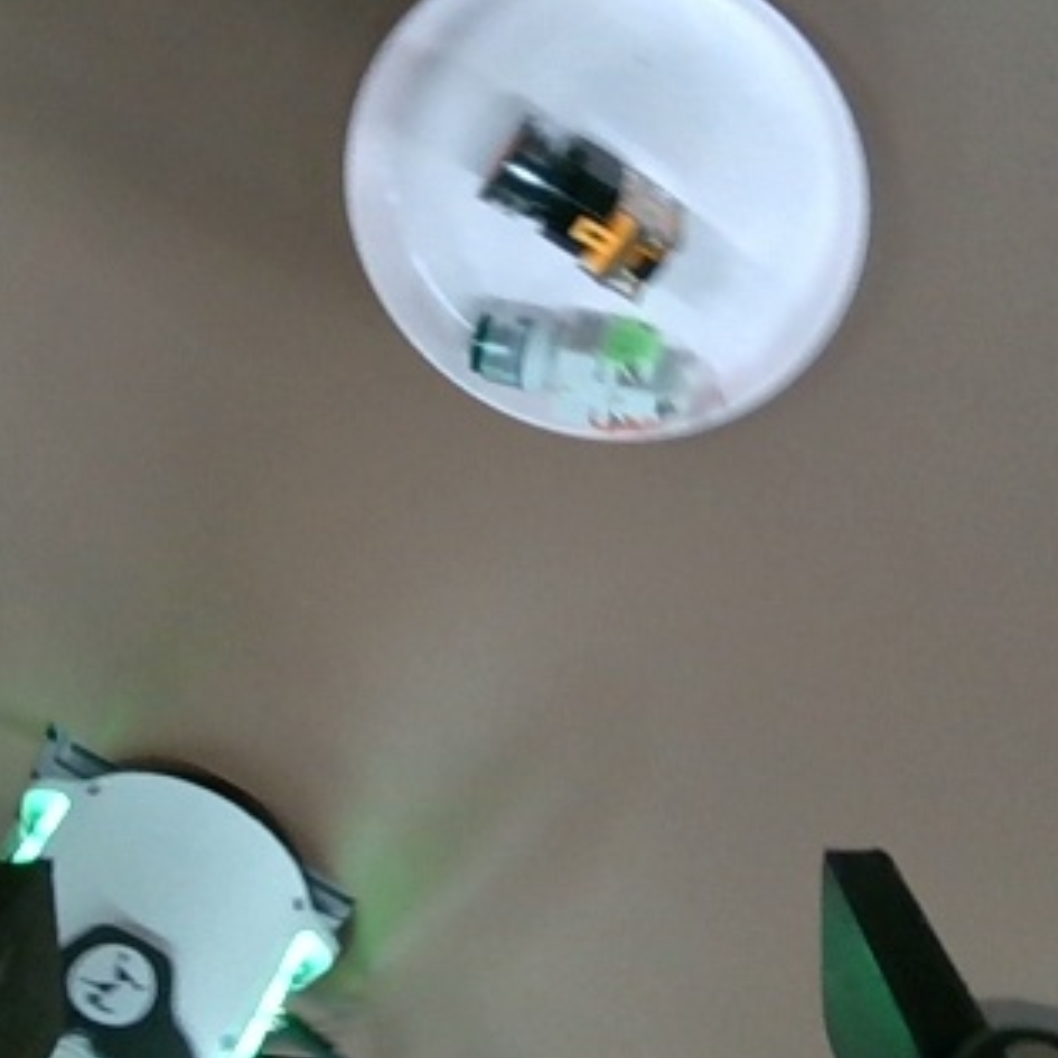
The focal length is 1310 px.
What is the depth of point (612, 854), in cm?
63.9
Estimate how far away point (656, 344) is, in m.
0.486
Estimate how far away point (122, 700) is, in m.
0.668
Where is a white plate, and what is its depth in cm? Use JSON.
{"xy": [646, 55], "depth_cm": 44.3}
